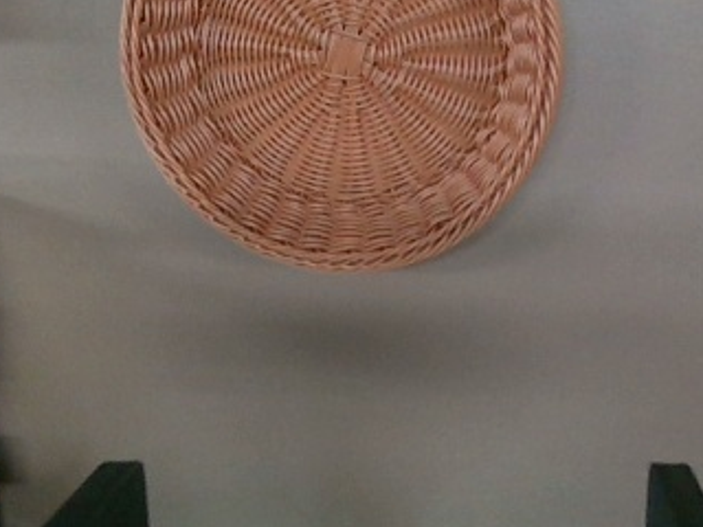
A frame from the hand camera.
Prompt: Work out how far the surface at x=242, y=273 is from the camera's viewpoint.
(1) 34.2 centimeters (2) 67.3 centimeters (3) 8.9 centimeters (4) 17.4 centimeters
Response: (2) 67.3 centimeters

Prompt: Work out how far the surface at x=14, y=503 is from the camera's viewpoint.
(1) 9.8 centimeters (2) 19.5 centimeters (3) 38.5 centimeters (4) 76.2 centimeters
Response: (4) 76.2 centimeters

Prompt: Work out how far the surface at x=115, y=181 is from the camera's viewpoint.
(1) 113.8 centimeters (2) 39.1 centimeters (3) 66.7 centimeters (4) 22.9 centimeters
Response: (3) 66.7 centimeters

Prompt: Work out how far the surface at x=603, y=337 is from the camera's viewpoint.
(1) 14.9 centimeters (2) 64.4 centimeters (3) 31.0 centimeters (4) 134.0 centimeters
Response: (2) 64.4 centimeters

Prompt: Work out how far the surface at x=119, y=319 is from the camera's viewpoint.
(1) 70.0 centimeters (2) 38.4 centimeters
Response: (1) 70.0 centimeters

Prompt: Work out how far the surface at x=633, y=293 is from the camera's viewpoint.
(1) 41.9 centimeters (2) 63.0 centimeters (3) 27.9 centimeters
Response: (2) 63.0 centimeters

